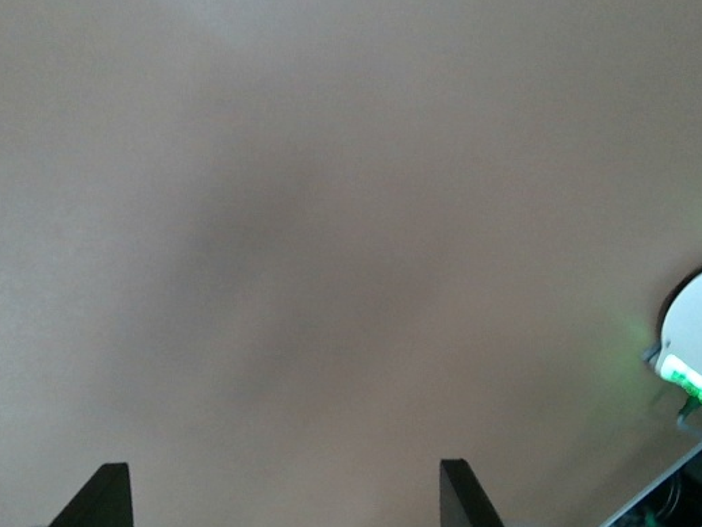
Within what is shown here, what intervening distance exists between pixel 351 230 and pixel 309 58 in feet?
0.512

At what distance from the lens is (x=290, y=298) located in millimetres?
515

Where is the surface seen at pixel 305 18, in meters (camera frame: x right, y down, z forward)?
(-0.036, -0.193, 0.414)

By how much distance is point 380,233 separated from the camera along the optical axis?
503mm

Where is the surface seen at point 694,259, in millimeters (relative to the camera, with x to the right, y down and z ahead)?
(369, -4, 581)

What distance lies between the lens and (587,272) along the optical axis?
564mm

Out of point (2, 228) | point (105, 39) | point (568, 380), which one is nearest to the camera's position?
point (105, 39)

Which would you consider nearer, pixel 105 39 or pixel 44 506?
pixel 105 39

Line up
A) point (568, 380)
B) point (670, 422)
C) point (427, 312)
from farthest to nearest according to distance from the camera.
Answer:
point (670, 422)
point (568, 380)
point (427, 312)

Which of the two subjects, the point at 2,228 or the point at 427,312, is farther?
the point at 427,312

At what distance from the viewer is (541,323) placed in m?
0.582

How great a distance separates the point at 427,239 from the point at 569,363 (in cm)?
24.8

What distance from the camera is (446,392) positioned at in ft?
1.971

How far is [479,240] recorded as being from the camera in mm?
524

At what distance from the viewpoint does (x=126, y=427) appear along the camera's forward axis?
54.4cm

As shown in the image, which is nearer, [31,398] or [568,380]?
[31,398]

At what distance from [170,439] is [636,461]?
602mm

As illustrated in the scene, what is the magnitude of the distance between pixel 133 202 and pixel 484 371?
411 millimetres

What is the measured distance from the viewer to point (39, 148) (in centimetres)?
41.9

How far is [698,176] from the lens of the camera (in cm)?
53.7

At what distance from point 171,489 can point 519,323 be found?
0.438 meters

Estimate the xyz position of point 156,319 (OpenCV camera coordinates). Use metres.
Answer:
(-0.190, 0.054, 0.500)

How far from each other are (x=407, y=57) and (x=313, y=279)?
0.708ft
